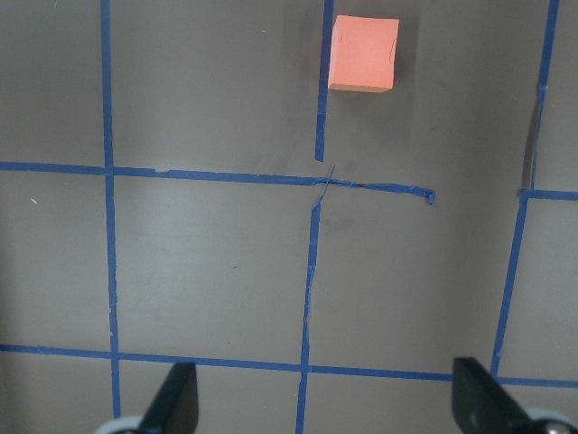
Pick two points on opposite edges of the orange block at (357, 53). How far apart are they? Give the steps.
Actual span ~ 6.0 cm
Endpoints: (331, 51), (393, 56)
Span in the image = sqrt((393 - 331)**2 + (56 - 51)**2) = 62 px
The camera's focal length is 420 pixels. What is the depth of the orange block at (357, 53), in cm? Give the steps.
Depth = focal length * actual span / span in the image = 420 * 6.0 / 62 = 40.6 cm
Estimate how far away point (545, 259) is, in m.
0.492
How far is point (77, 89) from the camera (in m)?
0.470
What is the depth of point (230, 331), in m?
0.526
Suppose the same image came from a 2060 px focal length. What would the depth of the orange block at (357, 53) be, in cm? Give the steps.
Depth = focal length * actual span / span in the image = 2060 * 6.0 / 62 = 199.4 cm
